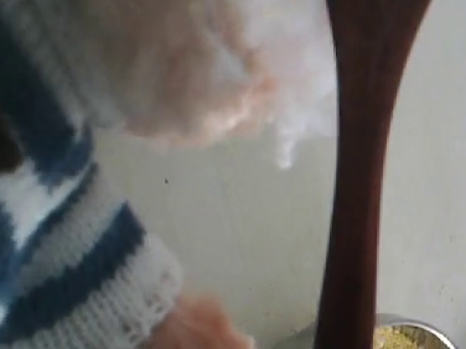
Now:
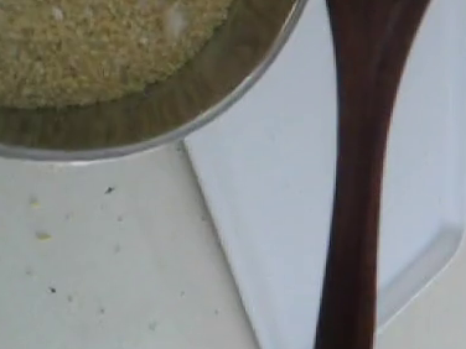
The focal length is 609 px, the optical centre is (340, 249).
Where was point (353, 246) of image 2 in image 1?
moved
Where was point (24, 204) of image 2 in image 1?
out of view
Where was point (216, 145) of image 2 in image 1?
out of view
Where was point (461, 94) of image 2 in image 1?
out of view
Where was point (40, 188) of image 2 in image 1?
out of view
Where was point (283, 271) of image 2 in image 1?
out of view
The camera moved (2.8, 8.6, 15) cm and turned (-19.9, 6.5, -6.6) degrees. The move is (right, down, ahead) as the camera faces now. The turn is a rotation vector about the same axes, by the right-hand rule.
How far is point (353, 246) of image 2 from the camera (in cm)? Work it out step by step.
Same point in image 1: it moved, so can't triangulate
Depth by eye ~ 10.5 cm
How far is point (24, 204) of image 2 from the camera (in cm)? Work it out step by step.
Same point in image 1: out of view, so can't triangulate
Depth by eye ~ 21.3 cm
